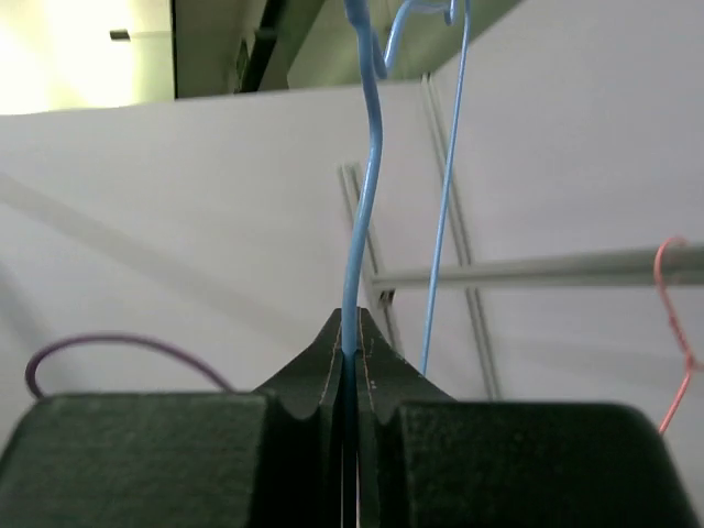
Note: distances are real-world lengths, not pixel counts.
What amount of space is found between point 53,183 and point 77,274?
0.164 metres

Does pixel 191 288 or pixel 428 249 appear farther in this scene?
pixel 428 249

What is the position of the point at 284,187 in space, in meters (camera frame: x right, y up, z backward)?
(-0.142, 0.169, -0.883)

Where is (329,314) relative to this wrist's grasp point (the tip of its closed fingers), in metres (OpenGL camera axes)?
(-0.048, -0.075, -0.749)

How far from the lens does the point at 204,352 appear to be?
31.70 inches

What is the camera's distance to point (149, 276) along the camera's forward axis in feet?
2.561

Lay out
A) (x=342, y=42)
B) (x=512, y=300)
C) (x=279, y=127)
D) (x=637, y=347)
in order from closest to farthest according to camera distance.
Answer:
(x=637, y=347)
(x=279, y=127)
(x=512, y=300)
(x=342, y=42)

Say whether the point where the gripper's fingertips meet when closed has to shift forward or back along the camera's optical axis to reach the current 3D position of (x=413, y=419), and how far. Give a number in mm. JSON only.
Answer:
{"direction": "back", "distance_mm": 116}

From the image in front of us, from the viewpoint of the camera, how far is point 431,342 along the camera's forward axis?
103.2cm

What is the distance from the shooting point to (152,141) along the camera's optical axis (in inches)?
31.53

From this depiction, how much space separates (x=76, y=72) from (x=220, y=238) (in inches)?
139.65

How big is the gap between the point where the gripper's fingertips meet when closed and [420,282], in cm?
57.1

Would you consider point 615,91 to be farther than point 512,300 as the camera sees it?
No

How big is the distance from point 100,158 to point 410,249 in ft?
2.166

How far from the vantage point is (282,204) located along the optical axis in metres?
0.880

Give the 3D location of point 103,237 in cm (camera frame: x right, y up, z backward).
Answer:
(-44.5, 5.8, -76.0)

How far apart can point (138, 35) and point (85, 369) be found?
3778 millimetres

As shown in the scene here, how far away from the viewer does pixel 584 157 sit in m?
0.754

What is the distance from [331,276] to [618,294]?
1.737ft

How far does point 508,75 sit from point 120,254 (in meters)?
0.832

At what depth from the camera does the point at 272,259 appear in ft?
2.834

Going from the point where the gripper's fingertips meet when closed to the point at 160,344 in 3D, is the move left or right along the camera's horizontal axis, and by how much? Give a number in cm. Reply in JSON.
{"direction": "left", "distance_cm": 34.3}

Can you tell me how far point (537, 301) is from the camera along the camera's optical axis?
89.4 centimetres

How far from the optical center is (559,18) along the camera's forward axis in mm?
749

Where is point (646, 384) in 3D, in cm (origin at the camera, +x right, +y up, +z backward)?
(49.3, -19.3, -71.5)

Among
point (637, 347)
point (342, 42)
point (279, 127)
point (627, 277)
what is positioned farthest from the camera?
point (342, 42)

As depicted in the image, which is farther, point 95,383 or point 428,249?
point 428,249
